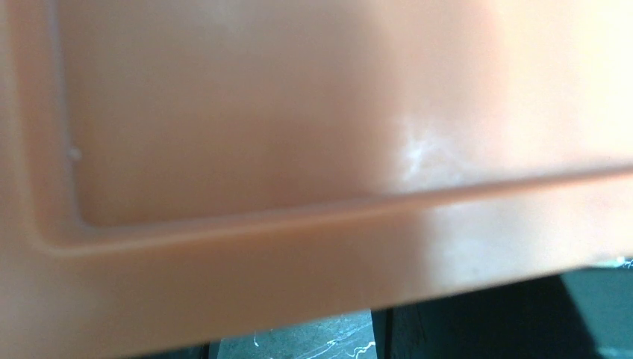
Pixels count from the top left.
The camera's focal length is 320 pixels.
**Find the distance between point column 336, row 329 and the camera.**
17.6 cm.

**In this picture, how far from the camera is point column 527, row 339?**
4.0 cm.

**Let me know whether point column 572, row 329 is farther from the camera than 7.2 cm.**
No.

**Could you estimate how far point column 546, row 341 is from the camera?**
3.7 cm.

